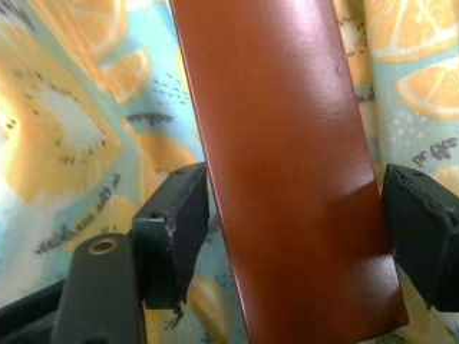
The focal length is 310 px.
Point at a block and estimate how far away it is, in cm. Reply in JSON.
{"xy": [283, 144], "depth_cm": 8.3}
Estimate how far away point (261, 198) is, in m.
0.083
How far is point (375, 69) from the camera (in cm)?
11.1
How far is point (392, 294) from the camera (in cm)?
8.3
